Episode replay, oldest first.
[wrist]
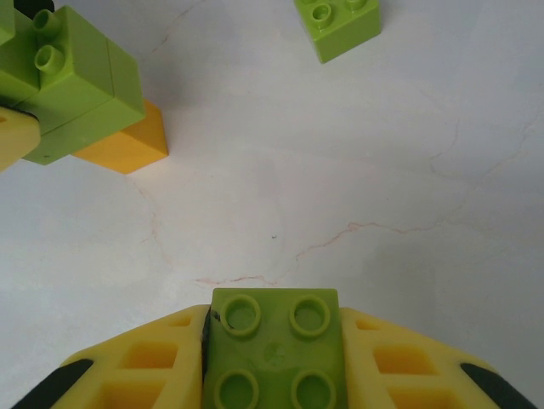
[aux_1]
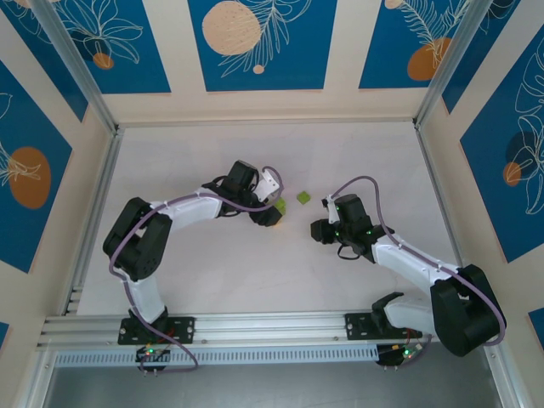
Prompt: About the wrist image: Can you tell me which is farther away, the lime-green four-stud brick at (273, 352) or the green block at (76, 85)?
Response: The green block

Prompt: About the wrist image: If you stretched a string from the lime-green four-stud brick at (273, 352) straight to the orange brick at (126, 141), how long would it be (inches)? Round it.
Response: 5 inches

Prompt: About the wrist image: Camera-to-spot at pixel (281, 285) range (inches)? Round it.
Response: 6 inches

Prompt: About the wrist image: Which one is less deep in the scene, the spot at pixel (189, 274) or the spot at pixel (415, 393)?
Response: The spot at pixel (415, 393)

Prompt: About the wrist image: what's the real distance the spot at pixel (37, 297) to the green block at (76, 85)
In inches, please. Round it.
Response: 6 inches

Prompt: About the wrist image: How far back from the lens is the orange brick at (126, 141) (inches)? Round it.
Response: 7 inches

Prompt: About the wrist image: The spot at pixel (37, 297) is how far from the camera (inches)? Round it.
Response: 8 inches

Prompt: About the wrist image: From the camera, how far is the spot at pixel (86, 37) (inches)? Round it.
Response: 5 inches

